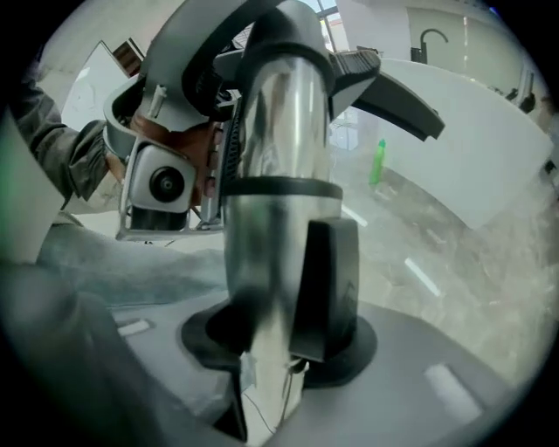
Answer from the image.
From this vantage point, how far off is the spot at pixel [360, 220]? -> 55 centimetres
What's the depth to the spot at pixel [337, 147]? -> 83 centimetres
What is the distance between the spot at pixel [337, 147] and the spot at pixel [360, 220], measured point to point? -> 61 centimetres
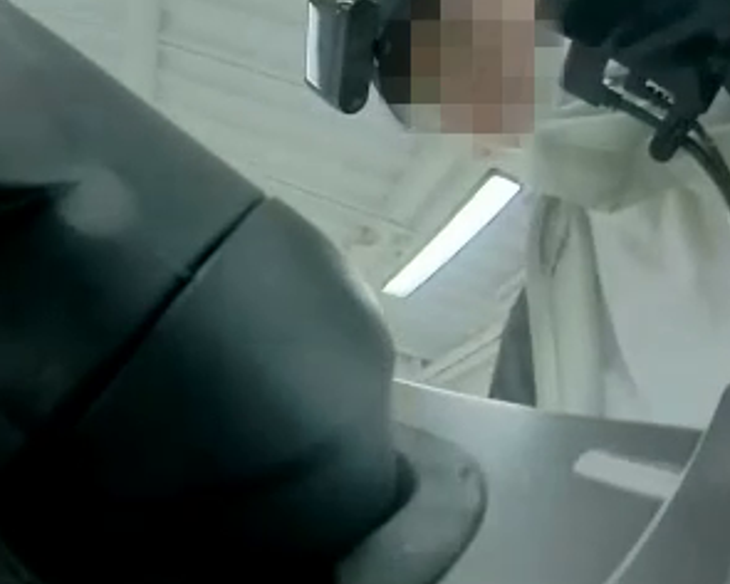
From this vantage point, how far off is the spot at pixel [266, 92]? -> 180 centimetres
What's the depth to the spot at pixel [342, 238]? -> 272 centimetres
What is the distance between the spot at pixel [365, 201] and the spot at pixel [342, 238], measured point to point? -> 39 centimetres
